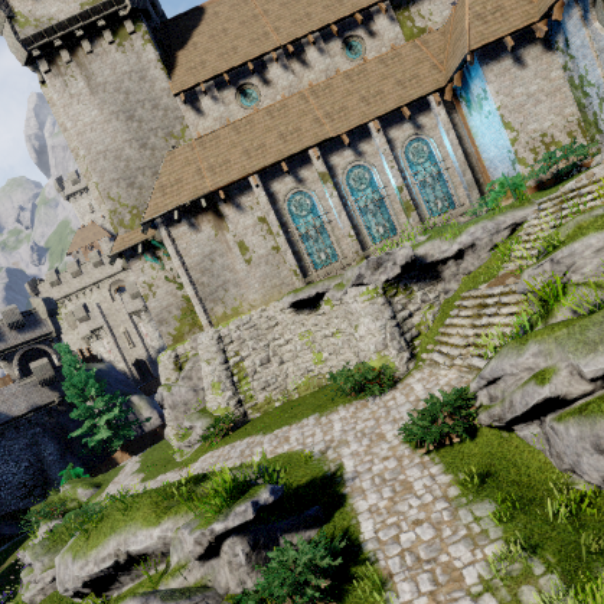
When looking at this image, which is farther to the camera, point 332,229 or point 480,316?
point 332,229

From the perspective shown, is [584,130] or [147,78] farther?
[147,78]

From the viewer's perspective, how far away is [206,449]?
1945 cm

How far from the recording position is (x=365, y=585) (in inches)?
280

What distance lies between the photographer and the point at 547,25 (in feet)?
60.0

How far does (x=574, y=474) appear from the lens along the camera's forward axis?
7.71 meters

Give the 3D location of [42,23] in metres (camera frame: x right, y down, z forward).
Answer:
(-12.88, -13.77, 24.27)

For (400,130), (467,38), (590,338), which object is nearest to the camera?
(590,338)

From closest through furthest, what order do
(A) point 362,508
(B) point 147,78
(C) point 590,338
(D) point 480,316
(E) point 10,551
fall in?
(C) point 590,338
(A) point 362,508
(D) point 480,316
(B) point 147,78
(E) point 10,551

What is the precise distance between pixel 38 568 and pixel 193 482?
9.55 meters

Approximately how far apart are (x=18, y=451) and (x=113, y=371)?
10905 mm

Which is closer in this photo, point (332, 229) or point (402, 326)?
point (402, 326)

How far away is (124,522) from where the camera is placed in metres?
11.0

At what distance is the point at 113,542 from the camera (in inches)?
429

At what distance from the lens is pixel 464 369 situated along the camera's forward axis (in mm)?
12988

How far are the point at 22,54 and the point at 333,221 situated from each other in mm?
18050

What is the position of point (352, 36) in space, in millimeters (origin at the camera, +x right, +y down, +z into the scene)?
(2673, -13752, 24917)

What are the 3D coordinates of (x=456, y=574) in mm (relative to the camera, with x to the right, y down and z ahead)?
(2298, 4058, 6555)

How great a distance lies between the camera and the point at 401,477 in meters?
9.72

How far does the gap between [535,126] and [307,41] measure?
491 inches

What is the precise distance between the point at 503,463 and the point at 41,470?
1559 inches

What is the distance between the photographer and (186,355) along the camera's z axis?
2440cm

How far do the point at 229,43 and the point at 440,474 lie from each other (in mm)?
24389
